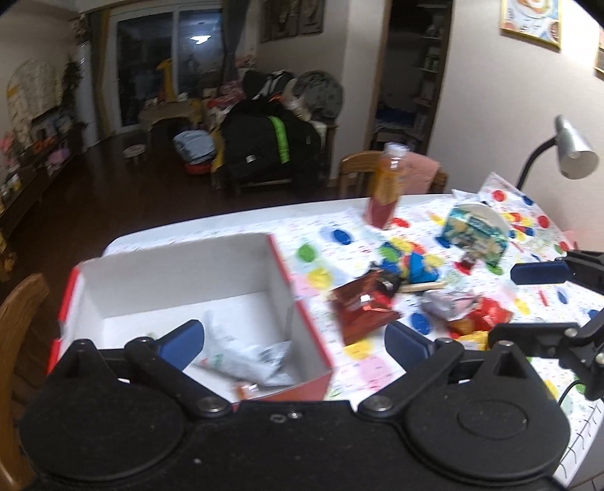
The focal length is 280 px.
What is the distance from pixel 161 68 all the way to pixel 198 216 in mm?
3385

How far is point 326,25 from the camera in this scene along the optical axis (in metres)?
1.789

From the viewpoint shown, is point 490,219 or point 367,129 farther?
point 367,129

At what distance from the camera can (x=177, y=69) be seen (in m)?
3.506

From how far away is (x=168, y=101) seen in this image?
347.0cm

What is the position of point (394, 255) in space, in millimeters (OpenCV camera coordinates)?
(192, -4, 532)

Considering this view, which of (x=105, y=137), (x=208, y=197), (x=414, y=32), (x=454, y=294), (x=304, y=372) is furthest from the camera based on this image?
(x=105, y=137)

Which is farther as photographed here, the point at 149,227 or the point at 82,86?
the point at 82,86

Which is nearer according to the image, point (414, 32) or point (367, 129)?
point (367, 129)

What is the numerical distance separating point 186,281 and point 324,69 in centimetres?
237.1

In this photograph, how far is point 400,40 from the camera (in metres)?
2.779

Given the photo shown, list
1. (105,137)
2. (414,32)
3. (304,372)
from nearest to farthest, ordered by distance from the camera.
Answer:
(304,372)
(414,32)
(105,137)

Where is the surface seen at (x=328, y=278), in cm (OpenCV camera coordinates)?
(5.4, 3.6, 46.9)

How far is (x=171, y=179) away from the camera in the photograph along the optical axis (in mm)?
2347

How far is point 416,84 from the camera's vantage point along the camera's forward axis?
9.488 ft

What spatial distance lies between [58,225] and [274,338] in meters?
2.444

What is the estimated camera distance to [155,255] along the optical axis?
0.336 metres

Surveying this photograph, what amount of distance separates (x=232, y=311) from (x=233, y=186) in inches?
75.19

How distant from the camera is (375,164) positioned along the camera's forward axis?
0.975m

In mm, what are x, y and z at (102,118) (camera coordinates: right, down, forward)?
(-3086, -2207, 3268)

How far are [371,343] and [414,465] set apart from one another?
0.354 m

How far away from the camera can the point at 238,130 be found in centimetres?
172.2

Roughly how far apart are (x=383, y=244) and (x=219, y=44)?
4.720m
